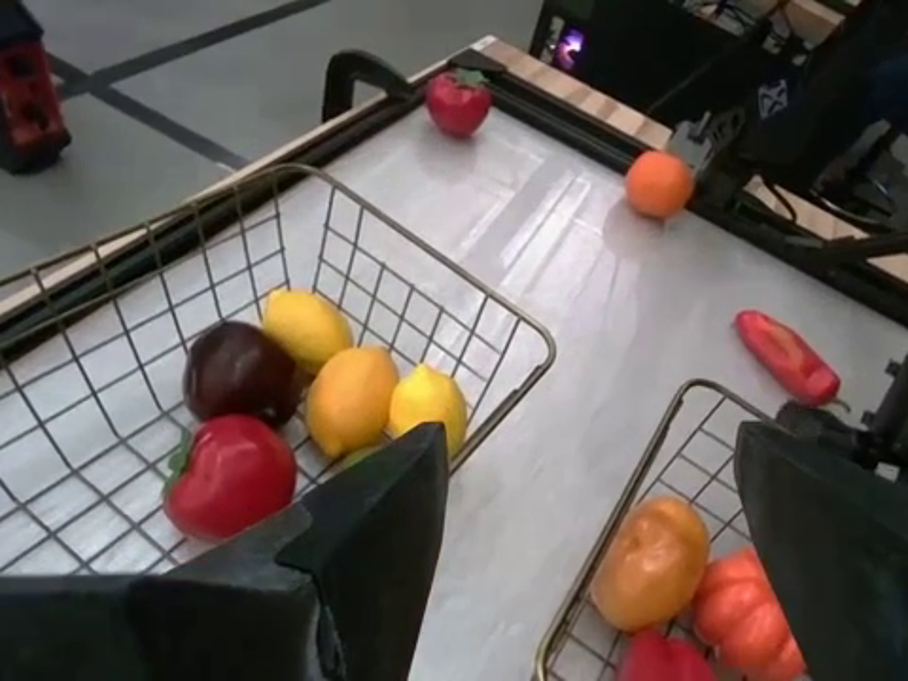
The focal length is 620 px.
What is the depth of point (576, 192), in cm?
72.6
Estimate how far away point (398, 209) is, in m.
0.605
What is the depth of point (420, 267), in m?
0.562
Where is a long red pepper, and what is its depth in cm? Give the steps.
Pixel: (785, 356)
Endpoints: (743, 311), (827, 400)
Span in pixels = sqrt((827 - 743)^2 + (400 - 311)^2) = 122 px
Actual span: about 11.9 cm
Distance from the camera = focal length * actual span / span in pixels = 620 * 11.9 / 122 = 60.5 cm
